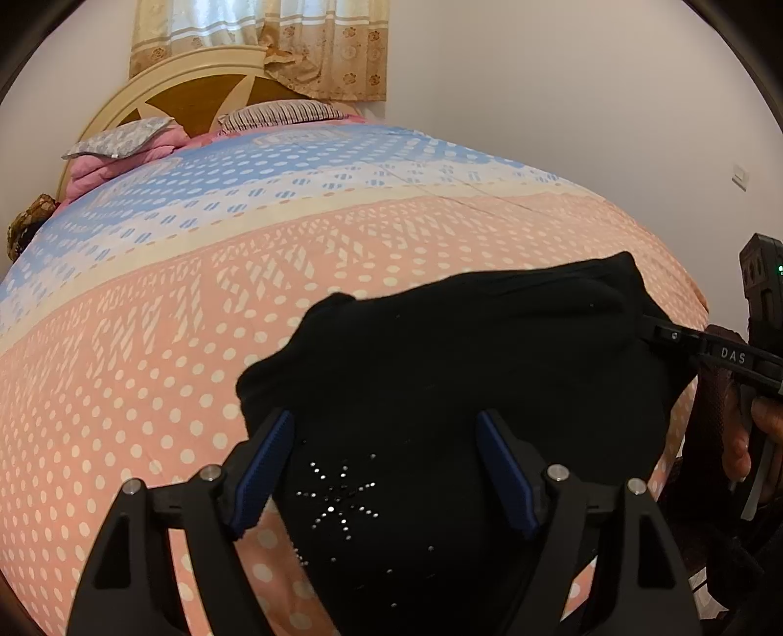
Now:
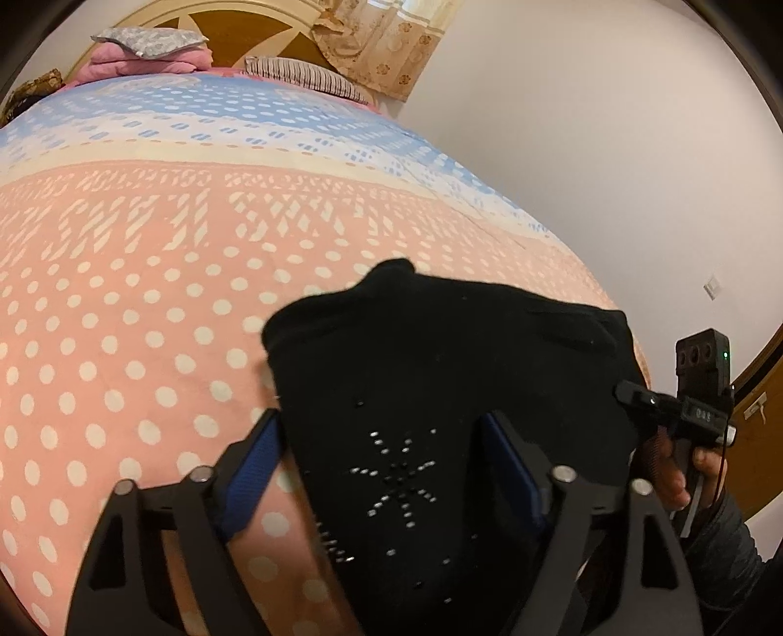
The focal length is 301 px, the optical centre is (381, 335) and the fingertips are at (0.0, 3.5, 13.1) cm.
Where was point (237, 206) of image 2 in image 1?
[223, 283]
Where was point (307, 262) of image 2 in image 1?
[280, 317]
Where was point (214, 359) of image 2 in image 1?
[214, 417]
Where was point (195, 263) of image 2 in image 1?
[197, 346]
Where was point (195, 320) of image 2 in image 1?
[200, 391]
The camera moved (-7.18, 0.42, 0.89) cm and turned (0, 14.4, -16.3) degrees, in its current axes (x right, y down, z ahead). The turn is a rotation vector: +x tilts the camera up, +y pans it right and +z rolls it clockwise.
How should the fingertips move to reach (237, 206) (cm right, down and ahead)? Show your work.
Same point in image 1: (223, 283)
Lens distortion: large, but it mostly cancels out here
Without the rotation = (223, 283) rotated by (0, -14.4, 16.3) degrees = (137, 212)
Shift in x = 137 - 237 = -100 px
Pixels from centre = 137 - 381 = -244 px
Depth = (focal length × move right - pixels from centre × move ahead) / shift = (301 × (-7.18) - (-244) × 0.89) / (-100) = (-2161.18 - (-217.16)) / (-100) = -1944.02 / (-100) = 19.4 cm
Right of the camera ≈ -11.0 cm
Down from the camera ≈ -9.8 cm
From the fingertips = (right, down, depth) - fingertips = (-11.0, -9.8, 19.4) - (0.0, 3.5, 13.1) = (-11.0, -13.3, 6.3) cm
Between the fingers? no
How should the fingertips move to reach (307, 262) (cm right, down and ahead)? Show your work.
Same point in image 1: (280, 317)
Lens distortion: small
Without the rotation = (280, 317) rotated by (0, -14.4, 16.3) degrees = (198, 272)
Shift in x = 198 - 307 = -109 px
Pixels from centre = 198 - 381 = -183 px
Depth = (focal length × move right - pixels from centre × move ahead) / shift = (301 × (-7.18) - (-183) × 0.89) / (-109) = (-2161.18 - (-162.87)) / (-109) = -1998.31 / (-109) = 18.3 cm
Right of the camera ≈ -4.7 cm
Down from the camera ≈ -4.6 cm
From the fingertips = (right, down, depth) - fingertips = (-4.7, -4.6, 18.3) - (0.0, 3.5, 13.1) = (-4.7, -8.1, 5.2) cm
Between the fingers? no
